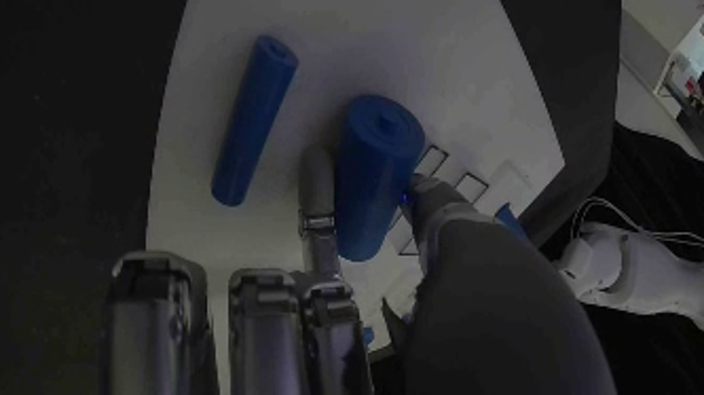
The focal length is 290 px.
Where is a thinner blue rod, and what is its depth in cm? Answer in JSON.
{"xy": [254, 115], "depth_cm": 8.0}
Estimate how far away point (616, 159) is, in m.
1.048
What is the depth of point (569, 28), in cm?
14.6
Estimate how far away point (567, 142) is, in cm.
27.3
